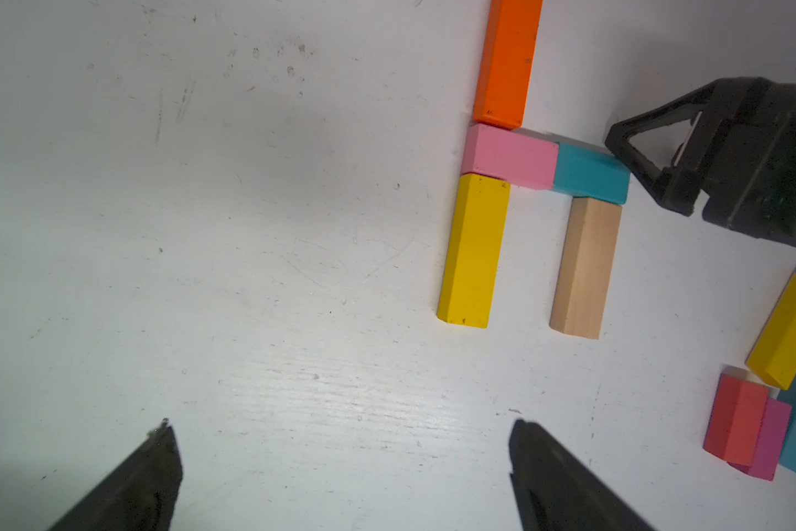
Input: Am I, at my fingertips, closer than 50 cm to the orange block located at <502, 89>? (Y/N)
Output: Y
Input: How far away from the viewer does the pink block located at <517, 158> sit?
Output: around 23.4 cm
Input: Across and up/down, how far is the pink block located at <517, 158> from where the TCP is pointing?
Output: 10.4 cm right, 2.2 cm up
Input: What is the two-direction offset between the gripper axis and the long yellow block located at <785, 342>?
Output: 33.7 cm right, 11.3 cm down
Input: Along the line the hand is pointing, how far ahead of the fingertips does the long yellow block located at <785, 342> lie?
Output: around 15.8 cm
